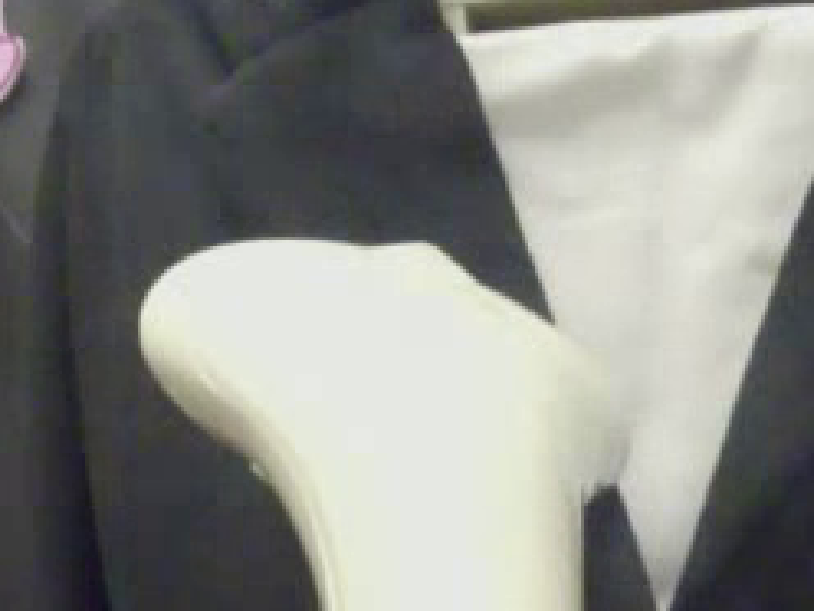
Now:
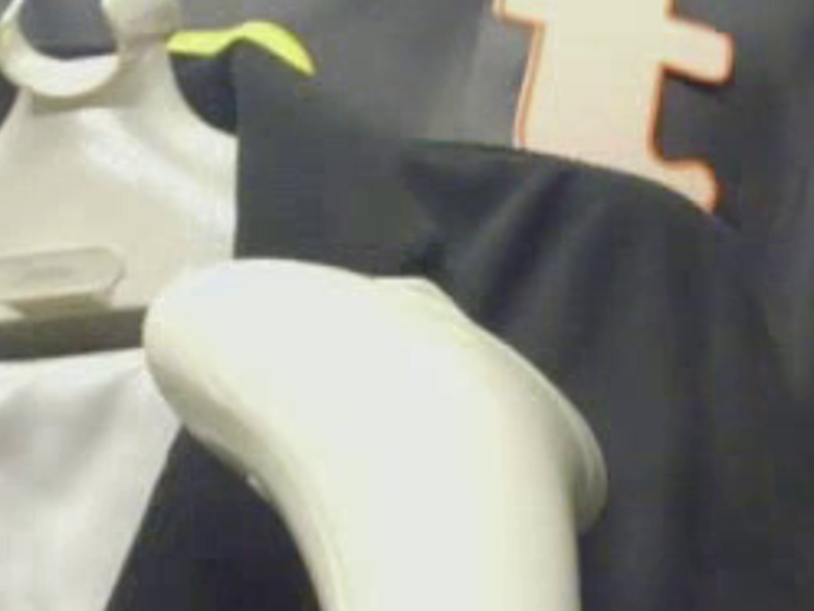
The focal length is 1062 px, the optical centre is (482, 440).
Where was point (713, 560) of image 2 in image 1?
out of view
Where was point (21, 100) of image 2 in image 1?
out of view
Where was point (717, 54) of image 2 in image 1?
out of view
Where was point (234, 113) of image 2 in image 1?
out of view
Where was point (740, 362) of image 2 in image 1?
out of view
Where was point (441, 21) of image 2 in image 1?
out of view
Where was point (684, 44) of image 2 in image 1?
out of view
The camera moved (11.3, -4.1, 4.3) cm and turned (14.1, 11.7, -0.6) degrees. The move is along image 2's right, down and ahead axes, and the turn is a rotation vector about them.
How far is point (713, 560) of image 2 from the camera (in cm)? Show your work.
Match in image 1: out of view, so can't triangulate
Depth ≈ 24.9 cm
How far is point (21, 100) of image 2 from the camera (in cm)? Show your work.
Match in image 1: out of view, so can't triangulate
Depth ≈ 29.7 cm
